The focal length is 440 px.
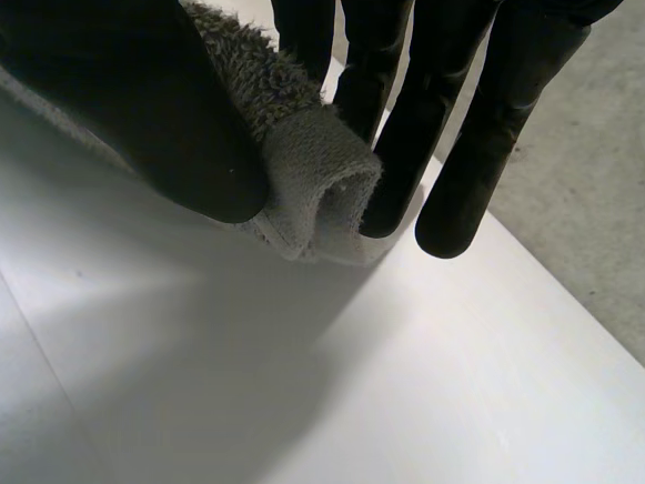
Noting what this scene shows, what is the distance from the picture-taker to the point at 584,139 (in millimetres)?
512

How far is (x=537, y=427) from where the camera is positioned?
340mm

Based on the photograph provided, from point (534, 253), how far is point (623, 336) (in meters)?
0.136

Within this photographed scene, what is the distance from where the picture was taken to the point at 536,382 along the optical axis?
0.374 m

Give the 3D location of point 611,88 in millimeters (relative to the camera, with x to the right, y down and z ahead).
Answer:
(320, -171, 490)

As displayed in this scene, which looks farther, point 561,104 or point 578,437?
point 561,104

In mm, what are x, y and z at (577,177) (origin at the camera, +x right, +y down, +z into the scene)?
(302, -77, 522)

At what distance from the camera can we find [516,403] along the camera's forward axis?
1.127ft

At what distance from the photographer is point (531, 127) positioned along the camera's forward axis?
21.26 inches

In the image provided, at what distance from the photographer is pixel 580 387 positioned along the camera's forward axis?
40.5 cm

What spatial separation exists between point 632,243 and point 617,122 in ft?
0.451

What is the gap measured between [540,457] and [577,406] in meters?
0.091

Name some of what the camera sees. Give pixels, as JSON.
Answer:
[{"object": "cloth", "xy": [316, 171]}]

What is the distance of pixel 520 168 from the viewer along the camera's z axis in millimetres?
554

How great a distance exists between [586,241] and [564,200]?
5.5 centimetres

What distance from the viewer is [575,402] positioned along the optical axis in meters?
0.386

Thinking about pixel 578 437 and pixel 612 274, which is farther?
pixel 612 274
